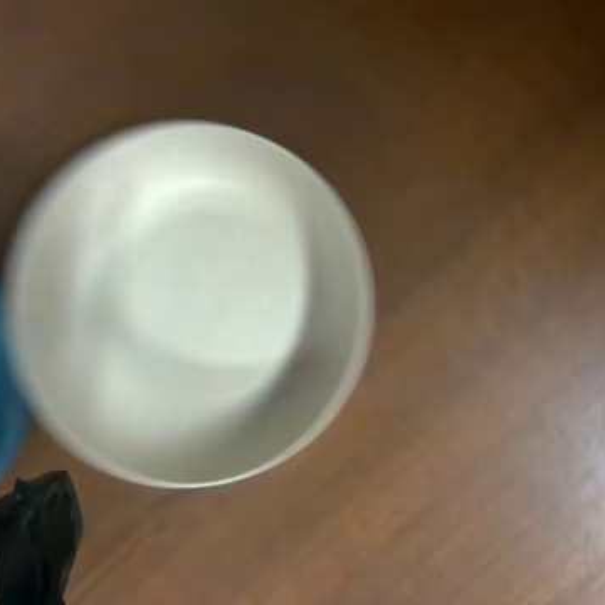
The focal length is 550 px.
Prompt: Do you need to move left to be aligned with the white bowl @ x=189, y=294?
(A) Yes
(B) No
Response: (A)

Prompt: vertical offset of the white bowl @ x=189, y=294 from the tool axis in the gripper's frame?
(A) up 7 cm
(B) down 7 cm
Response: (B)

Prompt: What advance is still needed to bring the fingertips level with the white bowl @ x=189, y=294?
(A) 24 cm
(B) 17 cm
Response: (A)

